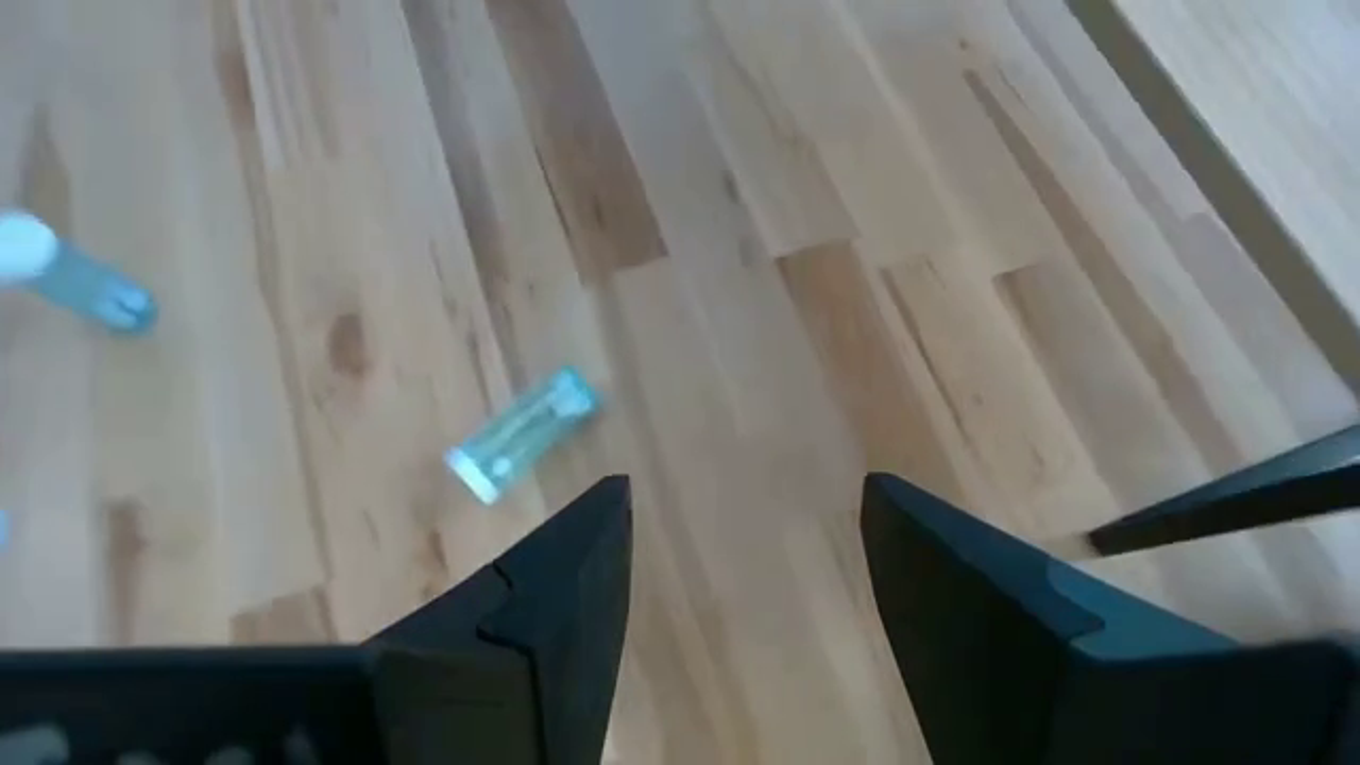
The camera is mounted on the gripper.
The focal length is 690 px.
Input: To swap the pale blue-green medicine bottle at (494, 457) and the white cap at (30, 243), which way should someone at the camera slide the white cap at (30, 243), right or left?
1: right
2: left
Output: 1
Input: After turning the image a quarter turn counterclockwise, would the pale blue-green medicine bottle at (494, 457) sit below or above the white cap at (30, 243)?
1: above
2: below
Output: 1
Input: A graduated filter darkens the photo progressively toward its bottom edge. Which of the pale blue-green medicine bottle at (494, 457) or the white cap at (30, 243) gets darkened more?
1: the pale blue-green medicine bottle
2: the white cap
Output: 1
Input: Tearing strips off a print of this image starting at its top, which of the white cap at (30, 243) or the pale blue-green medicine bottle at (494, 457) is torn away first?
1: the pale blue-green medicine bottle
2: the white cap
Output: 2
